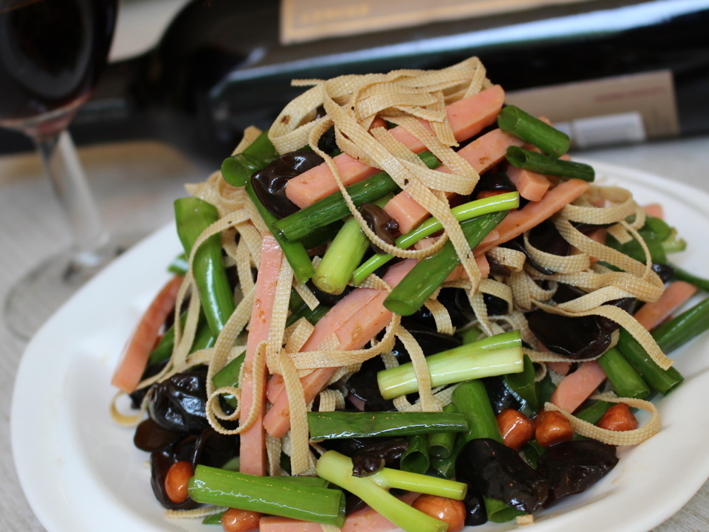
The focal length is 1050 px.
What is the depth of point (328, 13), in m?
0.54
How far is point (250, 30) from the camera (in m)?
0.55
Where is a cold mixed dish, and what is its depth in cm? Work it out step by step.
Location: (406, 321)
Edges: (112, 410), (682, 245)
Size in the image = sqrt((682 - 112)**2 + (410 - 245)**2) = 593 px
Real size ~ 19.9 cm
Depth = focal length * real size / size in the image = 1050 * 19.9 / 593 = 35.2 cm
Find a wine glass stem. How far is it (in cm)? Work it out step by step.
Location: (73, 198)
Edges: (50, 135), (96, 262)
Size in the image = sqrt((96 - 50)**2 + (262 - 135)**2) = 135 px
Real size ~ 6.9 cm
Depth = focal length * real size / size in the image = 1050 * 6.9 / 135 = 53.7 cm
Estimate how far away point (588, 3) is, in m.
0.52
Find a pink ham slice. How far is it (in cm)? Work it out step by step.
Location: (252, 342)
Edges: (247, 472), (269, 233)
Size in the image = sqrt((269 - 247)**2 + (472 - 233)**2) = 240 px
Real size ~ 8.0 cm
Depth = focal length * real size / size in the image = 1050 * 8.0 / 240 = 35.0 cm
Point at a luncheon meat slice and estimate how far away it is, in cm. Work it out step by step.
Location: (355, 170)
Edges: (286, 197), (504, 97)
Size in the image = sqrt((504 - 286)**2 + (197 - 97)**2) = 240 px
Real size ~ 8.2 cm
Depth = focal length * real size / size in the image = 1050 * 8.2 / 240 = 35.9 cm
